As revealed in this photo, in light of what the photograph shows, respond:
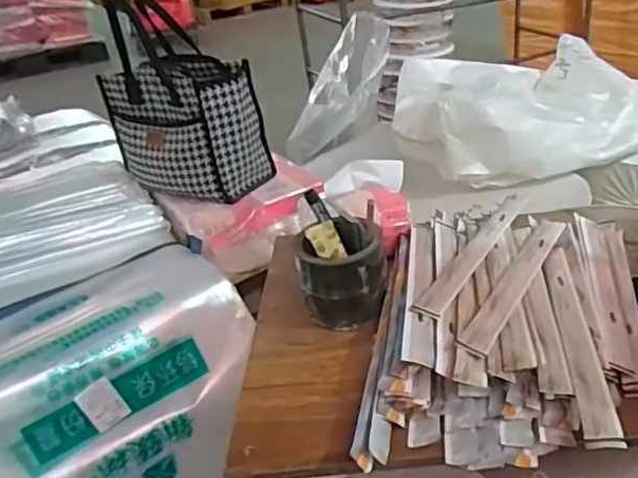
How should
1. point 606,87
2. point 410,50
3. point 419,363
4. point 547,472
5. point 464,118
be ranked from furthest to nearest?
point 410,50 → point 606,87 → point 464,118 → point 547,472 → point 419,363

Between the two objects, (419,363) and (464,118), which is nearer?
(419,363)

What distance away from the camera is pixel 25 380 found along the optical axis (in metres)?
0.95

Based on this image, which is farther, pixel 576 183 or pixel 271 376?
pixel 576 183

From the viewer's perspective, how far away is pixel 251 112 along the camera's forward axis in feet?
3.93

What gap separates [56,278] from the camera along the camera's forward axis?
1.11 m

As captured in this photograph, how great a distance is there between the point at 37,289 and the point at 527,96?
1.17 m

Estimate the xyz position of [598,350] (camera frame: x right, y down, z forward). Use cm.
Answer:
(25.9, 10.4, 52.8)

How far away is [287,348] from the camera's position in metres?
0.65

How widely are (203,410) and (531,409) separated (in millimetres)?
631

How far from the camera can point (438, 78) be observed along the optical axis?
166.0 cm

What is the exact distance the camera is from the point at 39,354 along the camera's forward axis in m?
0.97

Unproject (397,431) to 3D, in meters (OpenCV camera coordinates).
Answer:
(0.071, 0.170, 0.527)

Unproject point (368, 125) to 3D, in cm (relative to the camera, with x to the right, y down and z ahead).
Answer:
(18.5, -40.8, 215.7)

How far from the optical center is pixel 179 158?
46.79 inches

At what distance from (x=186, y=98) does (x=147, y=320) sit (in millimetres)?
401

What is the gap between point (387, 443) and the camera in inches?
20.30

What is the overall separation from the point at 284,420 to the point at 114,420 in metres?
0.50

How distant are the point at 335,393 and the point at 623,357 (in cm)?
27.9

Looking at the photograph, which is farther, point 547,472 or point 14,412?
point 14,412

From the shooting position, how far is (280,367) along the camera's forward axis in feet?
2.06

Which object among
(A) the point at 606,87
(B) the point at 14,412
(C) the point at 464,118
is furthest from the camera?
(A) the point at 606,87

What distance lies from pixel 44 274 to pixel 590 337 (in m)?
0.92
